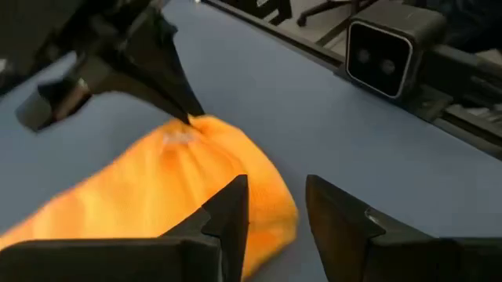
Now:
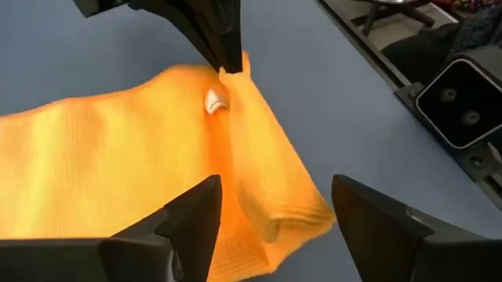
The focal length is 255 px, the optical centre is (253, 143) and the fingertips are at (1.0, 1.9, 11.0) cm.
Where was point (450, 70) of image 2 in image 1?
[352, 34]
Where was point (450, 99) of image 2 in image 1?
[366, 58]
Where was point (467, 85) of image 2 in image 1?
[370, 41]
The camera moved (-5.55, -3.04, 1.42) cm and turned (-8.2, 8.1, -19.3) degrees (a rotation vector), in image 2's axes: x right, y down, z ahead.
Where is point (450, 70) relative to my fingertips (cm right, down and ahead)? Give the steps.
Same point in image 1: (352, 34)
Lens distortion: small
Without the rotation = (352, 34) rotated by (8.2, -8.1, 19.3) degrees = (354, 30)
Parallax in x = 354 - 450 = -96 px
Pixels from centre = 354 - 253 = 101 px
Depth = (focal length * move right - pixels from centre * move ahead) / parallax = (255 * (-5.55) - 101 * 1.42) / (-96) = (-1415.25 - 143.42) / (-96) = -1558.67 / (-96) = 16.2 cm
Right of the camera ≈ 12.7 cm
Down from the camera ≈ -4.7 cm
From the fingertips = (right, down, depth) - fingertips = (12.7, -4.7, 16.2) - (1.0, 1.9, 11.0) = (11.7, -6.6, 5.2) cm
Would the fingertips close on that exact spot? no
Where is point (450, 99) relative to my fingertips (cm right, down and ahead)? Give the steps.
Same point in image 1: (366, 58)
Lens distortion: small
Without the rotation = (366, 58) rotated by (8.2, -8.1, 19.3) degrees = (357, 59)
Parallax in x = 357 - 450 = -93 px
Pixels from centre = 357 - 253 = 104 px
Depth = (focal length * move right - pixels from centre * move ahead) / parallax = (255 * (-5.55) - 104 * 1.42) / (-93) = (-1415.25 - 147.68) / (-93) = -1562.93 / (-93) = 16.8 cm
Right of the camera ≈ 13.2 cm
Down from the camera ≈ -3.0 cm
From the fingertips = (right, down, depth) - fingertips = (13.2, -3.0, 16.8) - (1.0, 1.9, 11.0) = (12.2, -4.9, 5.8) cm
Would the fingertips close on that exact spot? no
